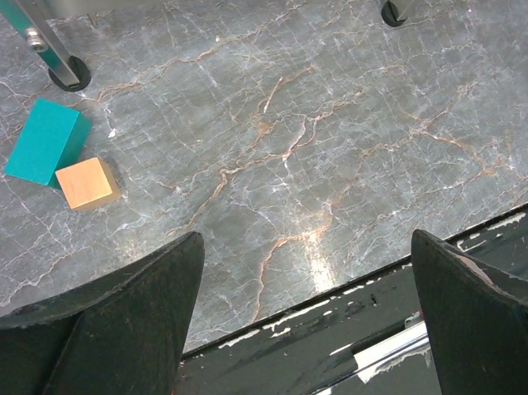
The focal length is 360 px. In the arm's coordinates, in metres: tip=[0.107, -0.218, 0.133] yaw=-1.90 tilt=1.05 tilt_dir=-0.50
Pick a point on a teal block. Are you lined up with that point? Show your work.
Teal block: at (56, 129)
Spot straight below the gripper: (260, 245)
Offset right in the picture: about -0.129 m
Offset up in the picture: about 0.070 m
Picture right, in the arm's axes = (cos(yaw), sin(yaw)) = (cos(-1.90), sin(-1.90)) = (-0.323, -0.946)
Picture up, in the arm's axes = (-sin(yaw), cos(yaw)) = (0.946, -0.323)
Move = offset right * picture right + offset up * picture up = -0.129 * (-0.323, -0.946) + 0.070 * (0.946, -0.323) = (0.108, 0.099) m
Goal = tip + move = (0.107, -0.218) + (0.108, 0.099) = (0.215, -0.119) m
Length of the move = sqrt(0.108^2 + 0.099^2) = 0.147 m
Lined up (within 0.02 m)? 0.147 >= 0.02, so no
